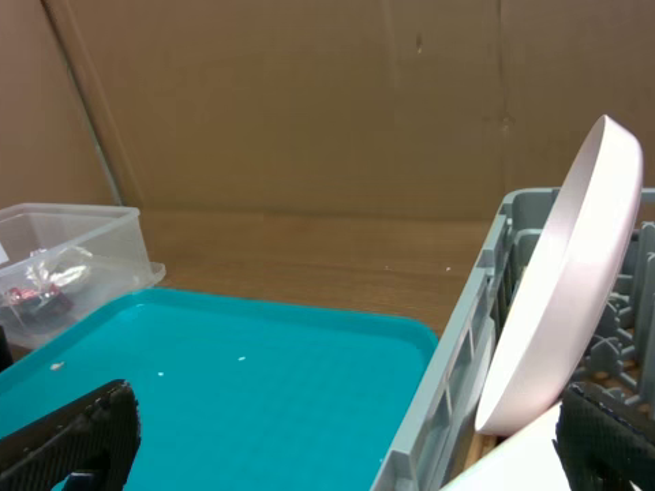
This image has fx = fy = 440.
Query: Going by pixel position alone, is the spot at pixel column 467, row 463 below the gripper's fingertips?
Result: Yes.
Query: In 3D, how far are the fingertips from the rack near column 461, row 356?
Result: My estimate: 17.8 cm.
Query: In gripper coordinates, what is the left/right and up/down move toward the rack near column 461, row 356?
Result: It's 6.6 cm to the right and 9.5 cm down in the gripper's frame.
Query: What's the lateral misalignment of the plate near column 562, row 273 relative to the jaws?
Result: Something like 8.2 cm to the right.
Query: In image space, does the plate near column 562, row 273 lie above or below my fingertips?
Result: The plate near column 562, row 273 appears above the fingertips in the photo.
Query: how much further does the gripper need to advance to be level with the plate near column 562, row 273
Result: Roughly 7.7 cm ahead of the tips.
